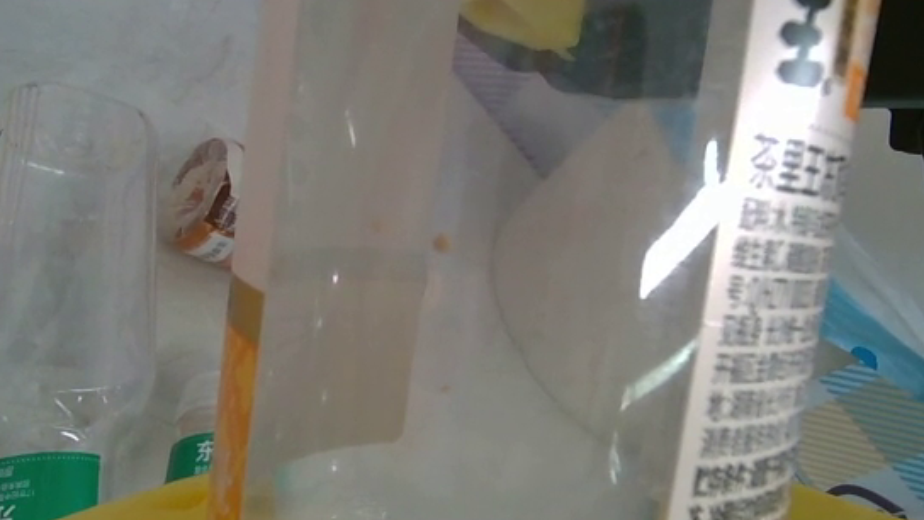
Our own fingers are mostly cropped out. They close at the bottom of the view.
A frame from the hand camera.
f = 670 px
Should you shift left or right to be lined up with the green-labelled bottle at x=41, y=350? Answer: Left
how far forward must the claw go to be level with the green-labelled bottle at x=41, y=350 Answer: 11.1 centimeters
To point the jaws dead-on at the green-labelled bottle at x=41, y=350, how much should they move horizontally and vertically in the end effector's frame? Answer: Left: 13.6 centimeters / down: 5.2 centimeters
